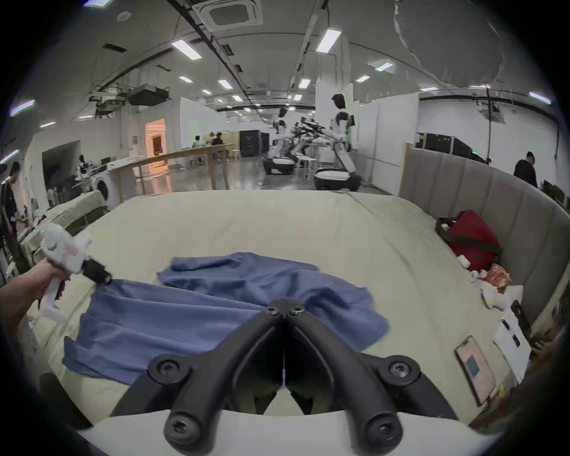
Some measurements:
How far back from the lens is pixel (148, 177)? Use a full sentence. From where the picture was taken, pixel (148, 177) is about 4.99 m away.
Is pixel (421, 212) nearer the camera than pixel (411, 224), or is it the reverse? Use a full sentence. Weighing pixel (421, 212) against pixel (411, 224) for camera distance, the nearer is pixel (411, 224).
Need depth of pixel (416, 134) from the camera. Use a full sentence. The z-distance from the camera to pixel (416, 134) is 1.67 m.
